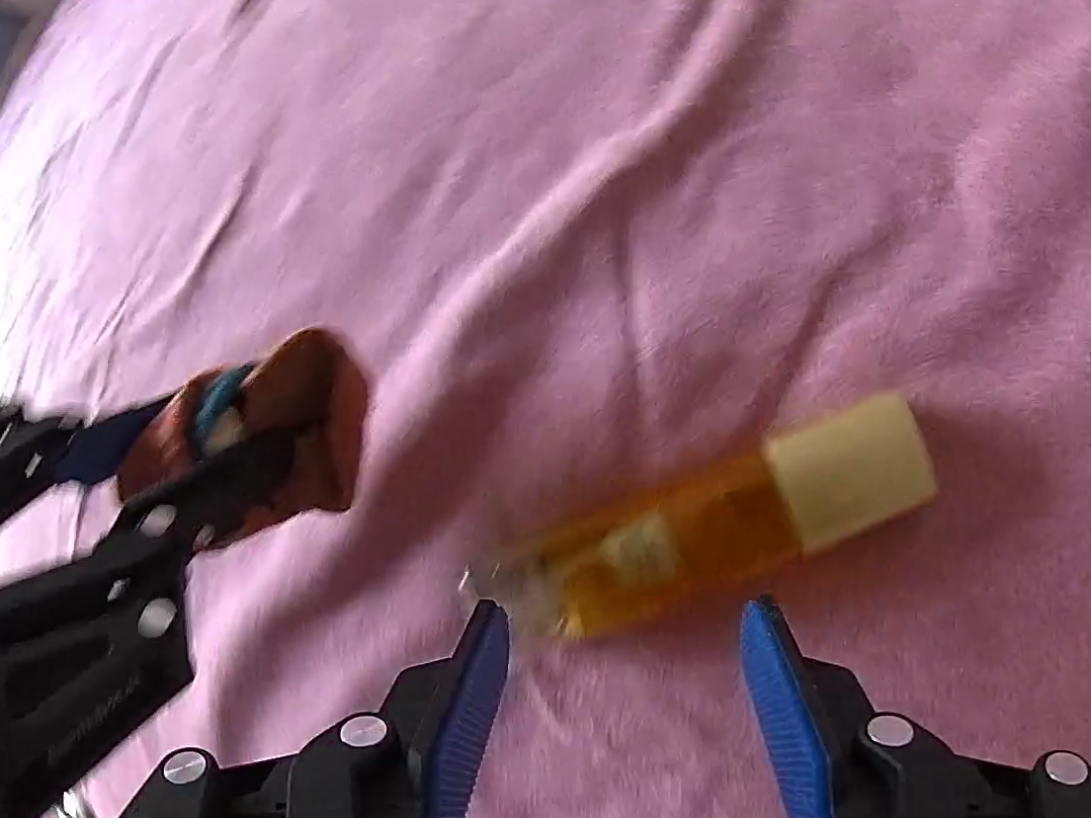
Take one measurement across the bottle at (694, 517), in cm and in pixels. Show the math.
Real size ≈ 3.1 cm
Edges: (678, 476), (725, 594)
Size in pixels = sqrt((725 - 678)^2 + (594 - 476)^2) = 127 px
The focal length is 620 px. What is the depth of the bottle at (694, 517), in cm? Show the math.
Distance from the camera = focal length * real size / size in pixels = 620 * 3.1 / 127 = 15.1 cm
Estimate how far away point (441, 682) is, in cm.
9.2
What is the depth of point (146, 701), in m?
0.081
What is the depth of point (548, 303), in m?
0.183
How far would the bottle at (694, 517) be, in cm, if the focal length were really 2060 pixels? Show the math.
Distance from the camera = focal length * real size / size in pixels = 2060 * 3.1 / 127 = 50.3 cm
